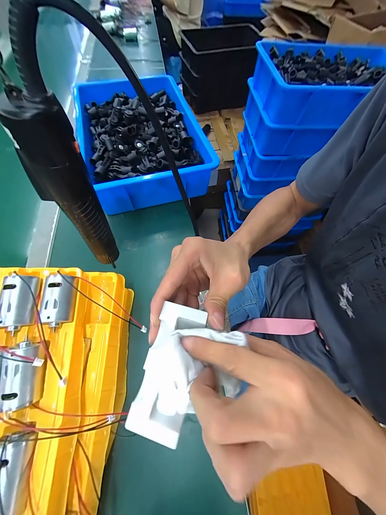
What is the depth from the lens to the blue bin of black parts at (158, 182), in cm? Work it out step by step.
Edge pixels: (127, 80), (155, 206)
Physical span across the line of sight ≈ 32.4 cm
Span in the image = sqrt((155 - 127)^2 + (206 - 80)^2) = 129 px
Focal length ≈ 190 px
Distance from the camera = focal length * physical span / span in the image = 190 * 32.4 / 129 = 47.7 cm
